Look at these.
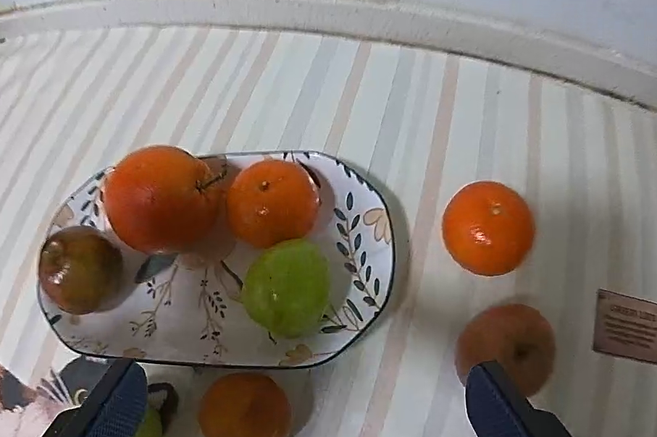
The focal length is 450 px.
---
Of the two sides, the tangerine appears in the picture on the right.
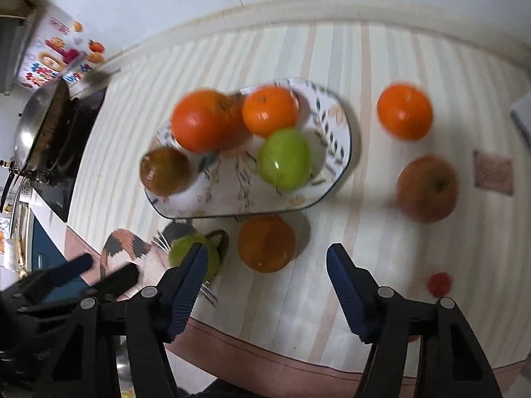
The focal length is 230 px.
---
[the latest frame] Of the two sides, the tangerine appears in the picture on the right.
